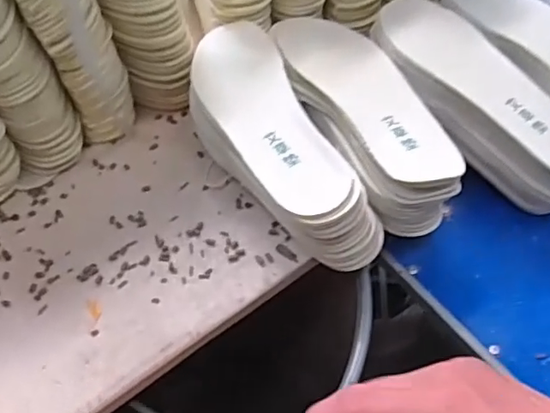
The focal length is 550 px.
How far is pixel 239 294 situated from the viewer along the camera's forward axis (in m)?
0.460

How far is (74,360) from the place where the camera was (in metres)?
0.427

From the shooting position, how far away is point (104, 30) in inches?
18.93

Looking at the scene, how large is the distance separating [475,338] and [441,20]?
29.9 centimetres

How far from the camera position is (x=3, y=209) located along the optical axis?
0.523 meters

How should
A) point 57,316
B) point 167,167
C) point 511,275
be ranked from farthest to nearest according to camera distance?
point 167,167 > point 511,275 > point 57,316

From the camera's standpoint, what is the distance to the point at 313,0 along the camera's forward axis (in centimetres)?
59.4

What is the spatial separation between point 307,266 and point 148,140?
22.8cm

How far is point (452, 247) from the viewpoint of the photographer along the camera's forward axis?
0.517 meters

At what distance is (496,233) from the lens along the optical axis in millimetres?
524

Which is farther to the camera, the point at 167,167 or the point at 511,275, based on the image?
the point at 167,167

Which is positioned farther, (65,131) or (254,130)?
(65,131)

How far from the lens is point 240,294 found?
459 millimetres

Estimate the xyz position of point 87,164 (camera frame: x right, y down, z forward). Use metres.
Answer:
(-0.190, -0.043, 0.556)

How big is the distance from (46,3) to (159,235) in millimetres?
211

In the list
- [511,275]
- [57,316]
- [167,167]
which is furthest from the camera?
[167,167]

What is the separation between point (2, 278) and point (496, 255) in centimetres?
44.5

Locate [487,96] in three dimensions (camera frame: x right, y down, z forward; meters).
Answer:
(0.190, -0.099, 0.491)

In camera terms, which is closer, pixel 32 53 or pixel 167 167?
pixel 32 53

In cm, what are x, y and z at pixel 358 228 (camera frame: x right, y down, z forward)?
(6.7, 1.7, 43.7)

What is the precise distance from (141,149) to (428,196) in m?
0.295

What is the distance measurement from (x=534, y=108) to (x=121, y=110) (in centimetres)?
39.2

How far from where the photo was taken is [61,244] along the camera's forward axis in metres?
0.498
